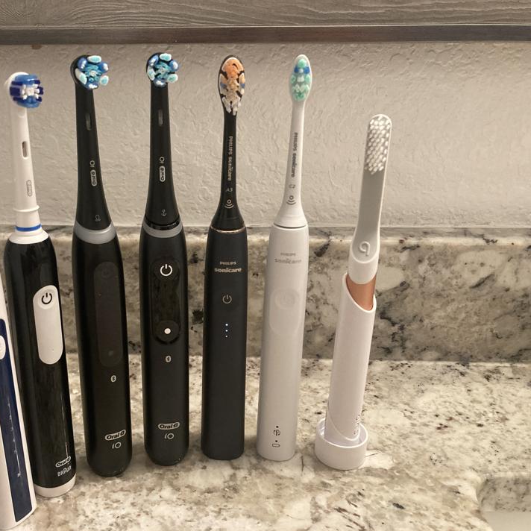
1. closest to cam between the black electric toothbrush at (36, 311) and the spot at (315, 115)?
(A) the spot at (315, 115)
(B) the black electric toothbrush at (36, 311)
(B)
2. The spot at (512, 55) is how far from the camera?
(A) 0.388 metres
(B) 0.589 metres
(B)
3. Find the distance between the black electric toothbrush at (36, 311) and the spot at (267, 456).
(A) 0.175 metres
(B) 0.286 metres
(A)
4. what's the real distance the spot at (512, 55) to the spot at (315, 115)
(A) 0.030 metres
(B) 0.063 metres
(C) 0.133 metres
(C)
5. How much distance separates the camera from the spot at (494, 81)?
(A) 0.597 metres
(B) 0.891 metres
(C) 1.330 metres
(A)
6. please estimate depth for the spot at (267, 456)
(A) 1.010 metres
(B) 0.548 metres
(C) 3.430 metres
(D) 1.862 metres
(B)
